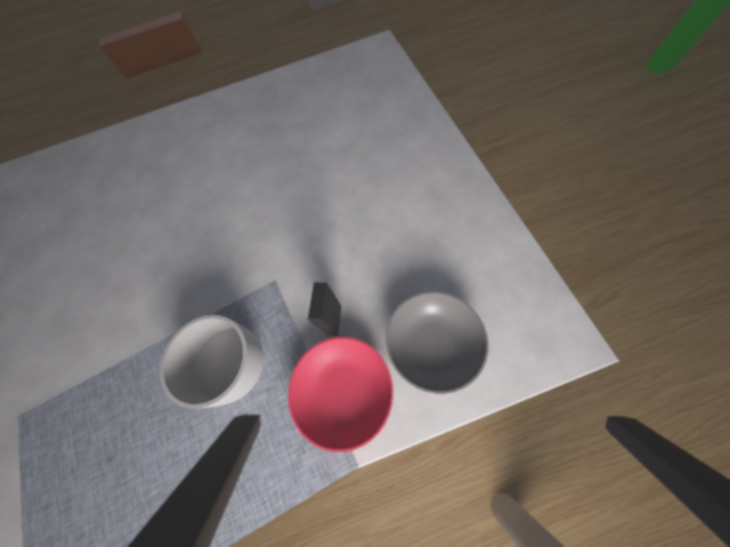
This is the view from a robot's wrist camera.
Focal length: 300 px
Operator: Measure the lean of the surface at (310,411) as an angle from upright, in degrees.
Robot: 54
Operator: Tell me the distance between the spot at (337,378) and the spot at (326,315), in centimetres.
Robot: 11
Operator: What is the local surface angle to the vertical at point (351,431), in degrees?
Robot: 53
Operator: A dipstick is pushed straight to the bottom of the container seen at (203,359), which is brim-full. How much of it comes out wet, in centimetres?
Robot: 6
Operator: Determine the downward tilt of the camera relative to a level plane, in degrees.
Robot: 67
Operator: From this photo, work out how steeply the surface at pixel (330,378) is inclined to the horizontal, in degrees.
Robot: 0
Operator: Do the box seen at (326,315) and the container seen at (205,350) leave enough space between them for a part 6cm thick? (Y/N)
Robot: Y
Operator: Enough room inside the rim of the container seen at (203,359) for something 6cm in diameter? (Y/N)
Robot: Y
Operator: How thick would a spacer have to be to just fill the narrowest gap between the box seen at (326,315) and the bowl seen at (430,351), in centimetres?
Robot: 7
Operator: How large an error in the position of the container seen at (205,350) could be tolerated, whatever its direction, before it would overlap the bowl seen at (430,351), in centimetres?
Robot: 18
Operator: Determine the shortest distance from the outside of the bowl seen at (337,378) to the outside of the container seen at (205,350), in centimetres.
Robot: 5
